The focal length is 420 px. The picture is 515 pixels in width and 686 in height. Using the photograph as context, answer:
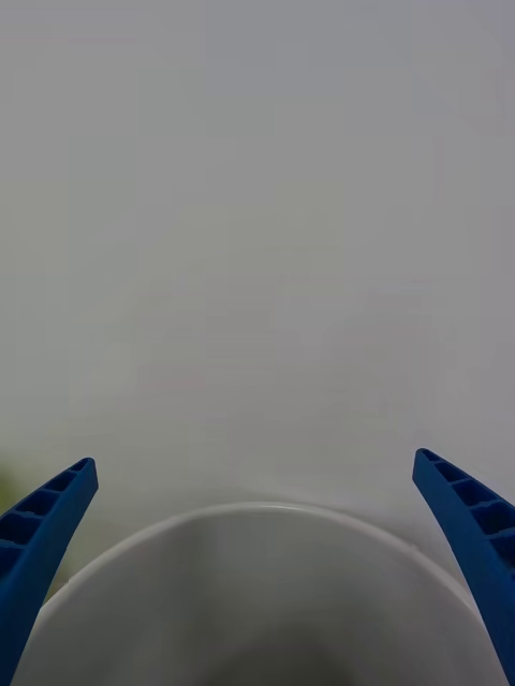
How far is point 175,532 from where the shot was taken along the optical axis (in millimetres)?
225

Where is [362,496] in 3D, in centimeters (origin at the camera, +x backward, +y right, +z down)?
(-22.7, 5.7, 8.3)

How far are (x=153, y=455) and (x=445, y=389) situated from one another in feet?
0.57

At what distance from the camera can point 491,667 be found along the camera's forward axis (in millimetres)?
173

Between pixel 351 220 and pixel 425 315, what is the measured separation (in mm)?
53

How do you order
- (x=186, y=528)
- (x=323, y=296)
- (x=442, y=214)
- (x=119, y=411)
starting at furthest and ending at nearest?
(x=119, y=411), (x=186, y=528), (x=323, y=296), (x=442, y=214)

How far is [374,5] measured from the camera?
0.16 metres

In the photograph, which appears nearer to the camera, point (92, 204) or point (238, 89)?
point (238, 89)

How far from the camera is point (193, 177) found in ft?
0.64

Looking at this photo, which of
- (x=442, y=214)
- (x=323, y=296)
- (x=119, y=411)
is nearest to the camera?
(x=442, y=214)

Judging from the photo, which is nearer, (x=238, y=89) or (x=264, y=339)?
(x=238, y=89)

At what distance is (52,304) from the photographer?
245mm

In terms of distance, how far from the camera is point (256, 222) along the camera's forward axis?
0.19 meters

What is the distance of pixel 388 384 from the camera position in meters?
0.20

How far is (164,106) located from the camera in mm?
187

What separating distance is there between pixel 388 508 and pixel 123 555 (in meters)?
0.14

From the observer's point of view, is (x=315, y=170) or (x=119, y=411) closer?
(x=315, y=170)

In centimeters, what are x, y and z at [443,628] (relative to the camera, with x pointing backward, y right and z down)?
(-19.1, 8.6, 13.1)

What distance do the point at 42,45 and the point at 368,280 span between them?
186 millimetres

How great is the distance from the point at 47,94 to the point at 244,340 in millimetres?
152

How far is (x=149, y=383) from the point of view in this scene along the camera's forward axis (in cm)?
24.3

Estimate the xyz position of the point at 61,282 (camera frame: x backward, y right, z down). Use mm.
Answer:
(-238, -110, -35)

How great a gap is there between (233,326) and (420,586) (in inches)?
6.13
